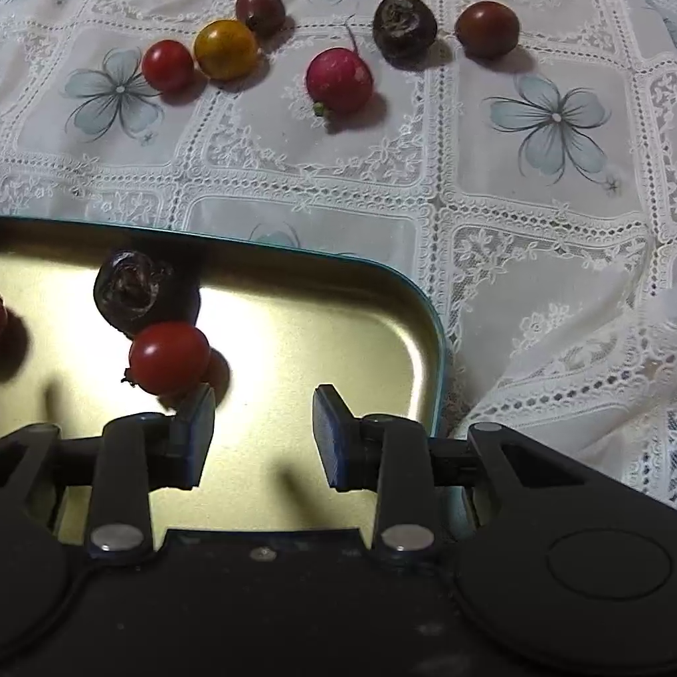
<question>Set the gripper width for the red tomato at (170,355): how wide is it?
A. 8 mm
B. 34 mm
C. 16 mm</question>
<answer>B.</answer>
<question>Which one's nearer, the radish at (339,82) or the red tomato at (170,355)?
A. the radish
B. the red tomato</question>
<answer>B.</answer>
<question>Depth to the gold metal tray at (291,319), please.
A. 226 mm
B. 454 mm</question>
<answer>A.</answer>
